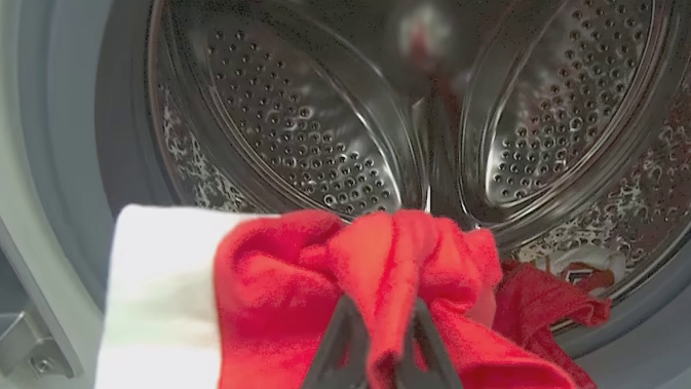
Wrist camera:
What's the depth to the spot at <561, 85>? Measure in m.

Maybe 0.516 m.

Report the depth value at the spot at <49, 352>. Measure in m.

Roughly 0.234 m from the viewpoint.

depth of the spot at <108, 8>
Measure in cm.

17.3 cm from the camera.

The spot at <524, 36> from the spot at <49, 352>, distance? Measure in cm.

~45.9 cm

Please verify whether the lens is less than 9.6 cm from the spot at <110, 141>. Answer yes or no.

no

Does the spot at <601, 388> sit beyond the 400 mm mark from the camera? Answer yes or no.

no

